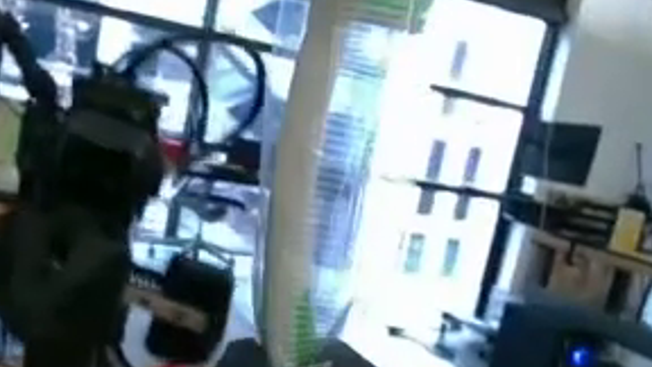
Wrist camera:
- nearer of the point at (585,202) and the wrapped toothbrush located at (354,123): The wrapped toothbrush located at (354,123)
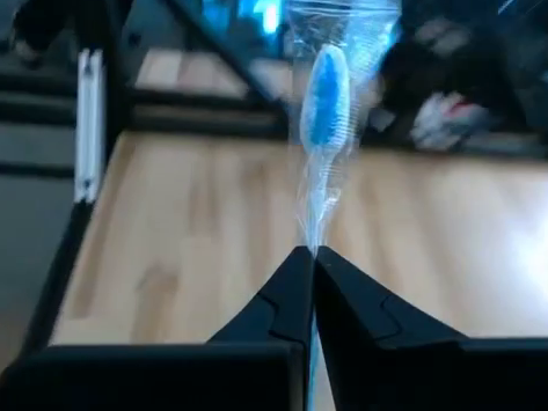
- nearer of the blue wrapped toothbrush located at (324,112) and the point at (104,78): The blue wrapped toothbrush located at (324,112)
